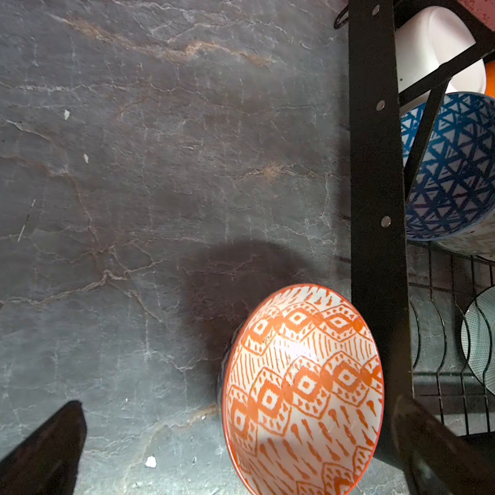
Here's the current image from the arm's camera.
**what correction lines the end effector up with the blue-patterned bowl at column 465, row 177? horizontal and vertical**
20 centimetres right; 1 centimetre up

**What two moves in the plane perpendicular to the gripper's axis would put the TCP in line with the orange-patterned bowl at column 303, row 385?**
5 centimetres right, then 11 centimetres down

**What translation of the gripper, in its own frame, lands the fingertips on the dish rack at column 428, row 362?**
18 centimetres right, then 14 centimetres down, then 15 centimetres forward

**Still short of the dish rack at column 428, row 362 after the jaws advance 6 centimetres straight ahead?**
Yes

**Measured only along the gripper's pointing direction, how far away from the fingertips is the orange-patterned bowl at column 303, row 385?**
10 centimetres

